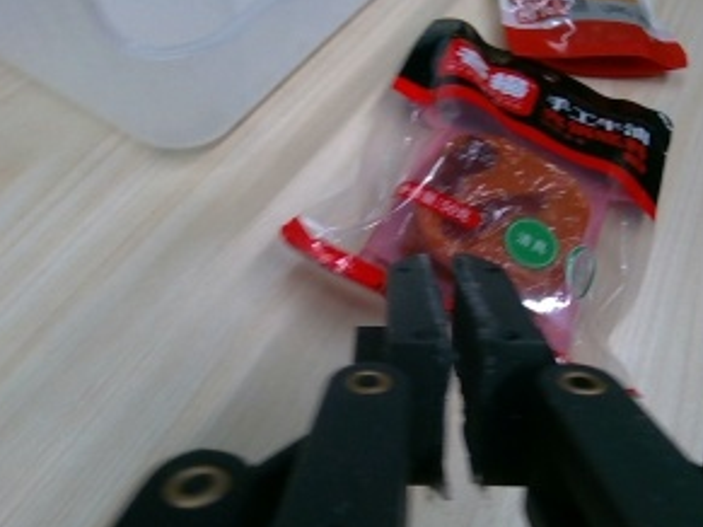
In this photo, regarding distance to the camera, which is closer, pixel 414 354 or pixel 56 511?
pixel 414 354

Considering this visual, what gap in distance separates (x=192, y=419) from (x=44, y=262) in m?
0.068

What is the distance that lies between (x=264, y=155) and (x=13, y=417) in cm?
11.1

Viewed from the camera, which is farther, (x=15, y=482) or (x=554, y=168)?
(x=554, y=168)

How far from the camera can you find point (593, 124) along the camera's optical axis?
0.203 meters

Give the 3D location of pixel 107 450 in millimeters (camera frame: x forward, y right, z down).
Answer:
(143, -64, 50)

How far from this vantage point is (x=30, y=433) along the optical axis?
0.470 ft

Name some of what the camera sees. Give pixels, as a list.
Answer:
- clear plastic container [148,37]

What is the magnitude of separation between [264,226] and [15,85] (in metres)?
0.106

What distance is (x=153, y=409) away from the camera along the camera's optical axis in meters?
0.149

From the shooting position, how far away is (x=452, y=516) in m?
0.142

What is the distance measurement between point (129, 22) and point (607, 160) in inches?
6.44

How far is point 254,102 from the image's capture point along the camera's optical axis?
19.4 centimetres

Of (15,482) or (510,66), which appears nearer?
(15,482)

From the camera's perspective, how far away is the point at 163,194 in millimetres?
182

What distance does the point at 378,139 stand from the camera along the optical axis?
0.670ft

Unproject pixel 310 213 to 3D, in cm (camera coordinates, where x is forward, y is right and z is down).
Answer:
(18.5, -1.4, -1.7)

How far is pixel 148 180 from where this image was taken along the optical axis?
0.185m
